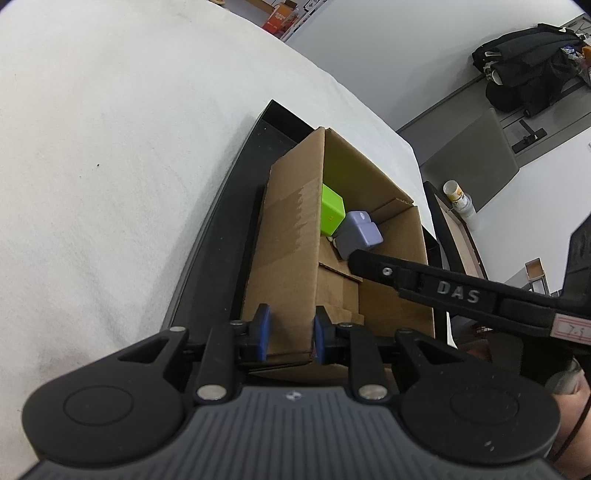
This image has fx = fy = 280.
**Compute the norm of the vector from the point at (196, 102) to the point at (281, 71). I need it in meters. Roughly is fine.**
approx. 0.27m

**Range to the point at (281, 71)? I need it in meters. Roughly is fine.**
approx. 0.48m

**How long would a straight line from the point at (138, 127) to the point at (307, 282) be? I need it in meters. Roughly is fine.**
approx. 0.23m

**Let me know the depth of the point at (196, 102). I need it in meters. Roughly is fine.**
approx. 0.29m

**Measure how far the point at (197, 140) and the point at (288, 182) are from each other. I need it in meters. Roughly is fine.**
approx. 0.13m

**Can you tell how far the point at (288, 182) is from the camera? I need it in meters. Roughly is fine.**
approx. 0.23m

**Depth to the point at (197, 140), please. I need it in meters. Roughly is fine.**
approx. 0.27m

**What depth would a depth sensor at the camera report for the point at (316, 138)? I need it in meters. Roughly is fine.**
approx. 0.23m

